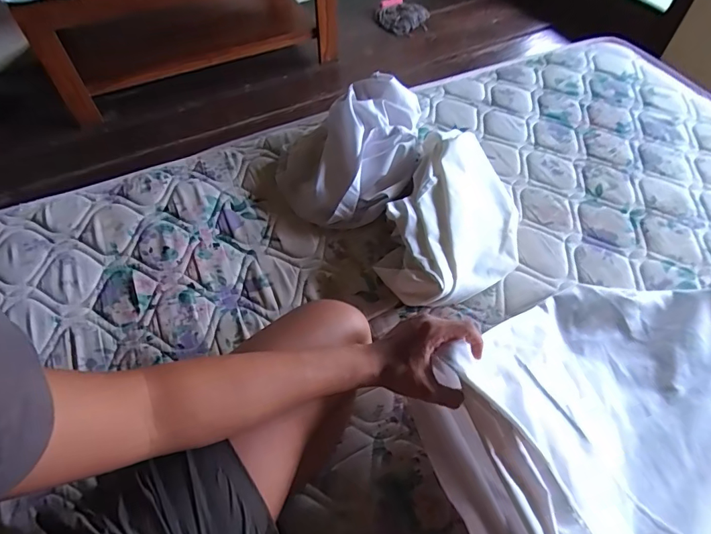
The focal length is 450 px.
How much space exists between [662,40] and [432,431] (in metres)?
2.429

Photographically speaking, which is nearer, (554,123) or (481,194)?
(481,194)

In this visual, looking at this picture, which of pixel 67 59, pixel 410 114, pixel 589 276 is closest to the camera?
pixel 589 276

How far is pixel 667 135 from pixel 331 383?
0.962 metres

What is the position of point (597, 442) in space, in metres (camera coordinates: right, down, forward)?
(0.297, 0.215, 0.553)

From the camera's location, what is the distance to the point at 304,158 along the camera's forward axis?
34.68 inches

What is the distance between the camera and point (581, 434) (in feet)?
1.825

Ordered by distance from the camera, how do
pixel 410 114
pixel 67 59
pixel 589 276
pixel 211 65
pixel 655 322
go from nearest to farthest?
pixel 655 322 < pixel 589 276 < pixel 410 114 < pixel 67 59 < pixel 211 65

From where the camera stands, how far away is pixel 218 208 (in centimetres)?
84.7

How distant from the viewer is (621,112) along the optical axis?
40.77 inches

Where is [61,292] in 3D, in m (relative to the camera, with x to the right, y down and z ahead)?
(-0.481, 0.042, 0.737)

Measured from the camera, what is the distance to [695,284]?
758mm

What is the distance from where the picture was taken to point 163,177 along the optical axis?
879 millimetres

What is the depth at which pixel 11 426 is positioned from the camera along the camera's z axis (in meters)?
0.267

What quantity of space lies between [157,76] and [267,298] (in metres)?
1.538

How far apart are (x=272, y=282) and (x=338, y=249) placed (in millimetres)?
128

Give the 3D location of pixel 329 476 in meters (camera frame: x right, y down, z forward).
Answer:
(-0.036, 0.283, 0.607)

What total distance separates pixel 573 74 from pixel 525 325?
793 millimetres

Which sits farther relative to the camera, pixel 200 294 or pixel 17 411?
pixel 200 294

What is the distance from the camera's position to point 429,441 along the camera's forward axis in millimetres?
534

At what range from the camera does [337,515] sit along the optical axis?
57.5 centimetres

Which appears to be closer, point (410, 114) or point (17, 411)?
point (17, 411)

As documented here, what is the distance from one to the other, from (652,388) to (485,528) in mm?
318
